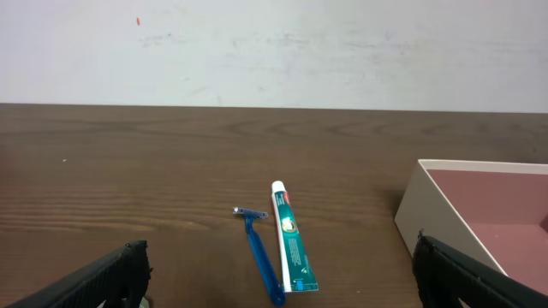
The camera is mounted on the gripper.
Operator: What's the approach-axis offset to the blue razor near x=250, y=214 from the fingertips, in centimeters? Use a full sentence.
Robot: Along the tool axis, the blue razor near x=250, y=214 sits beyond the tool tip by 19.9 centimeters.
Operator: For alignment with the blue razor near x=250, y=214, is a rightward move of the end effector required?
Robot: No.
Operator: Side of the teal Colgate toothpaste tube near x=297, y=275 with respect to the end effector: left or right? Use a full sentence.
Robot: For alignment with the teal Colgate toothpaste tube near x=297, y=275, the direction of travel is right.
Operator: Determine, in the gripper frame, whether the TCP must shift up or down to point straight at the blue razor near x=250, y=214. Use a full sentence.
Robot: In the tool frame, the vertical direction toward the blue razor near x=250, y=214 is down.
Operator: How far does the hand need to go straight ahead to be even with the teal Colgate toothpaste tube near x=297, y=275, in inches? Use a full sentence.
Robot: In the pointing direction, the distance still to close between the jaws and the teal Colgate toothpaste tube near x=297, y=275 is 4.6 inches.
